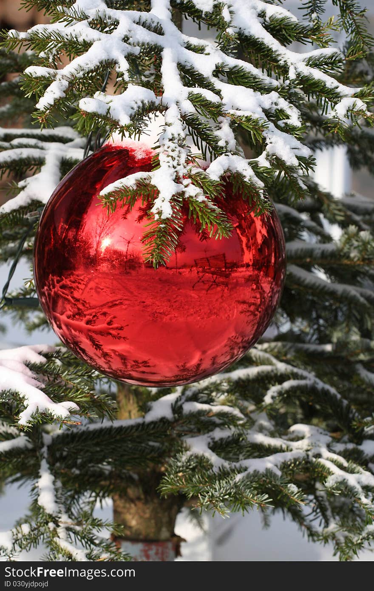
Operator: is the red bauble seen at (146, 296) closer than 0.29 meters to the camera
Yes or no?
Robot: No
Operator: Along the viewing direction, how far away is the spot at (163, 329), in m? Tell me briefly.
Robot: It's roughly 0.676 meters from the lens.
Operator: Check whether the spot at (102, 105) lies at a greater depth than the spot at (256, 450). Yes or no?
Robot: No
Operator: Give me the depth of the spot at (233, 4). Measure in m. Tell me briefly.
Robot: I'd say 0.707 meters.
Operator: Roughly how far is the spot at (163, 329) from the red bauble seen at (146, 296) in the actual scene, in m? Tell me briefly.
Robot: Best guess: 0.030 meters.
